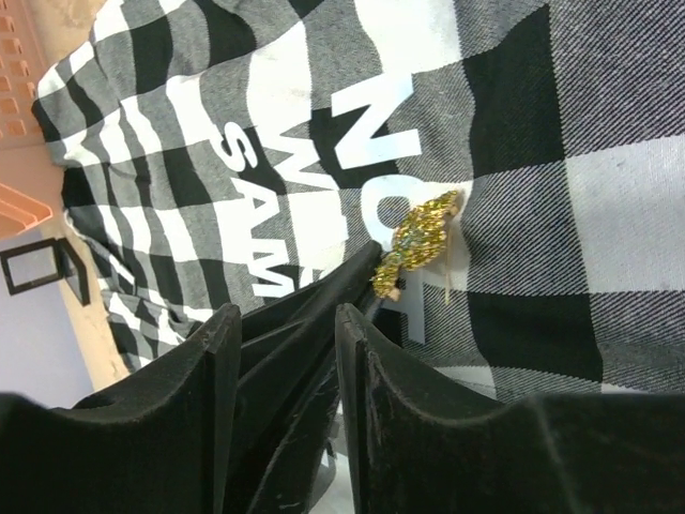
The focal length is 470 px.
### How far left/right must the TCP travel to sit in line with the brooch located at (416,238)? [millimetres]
That's 46 millimetres to the right.

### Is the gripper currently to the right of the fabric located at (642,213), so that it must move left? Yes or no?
no

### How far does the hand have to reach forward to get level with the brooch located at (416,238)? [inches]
About 1.1 inches, forward only.

